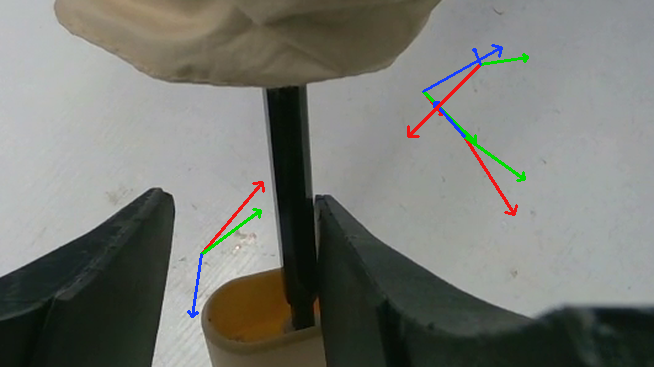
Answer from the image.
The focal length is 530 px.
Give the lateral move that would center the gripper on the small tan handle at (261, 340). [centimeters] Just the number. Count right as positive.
+0.6

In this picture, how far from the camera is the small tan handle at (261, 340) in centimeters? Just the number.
13.8

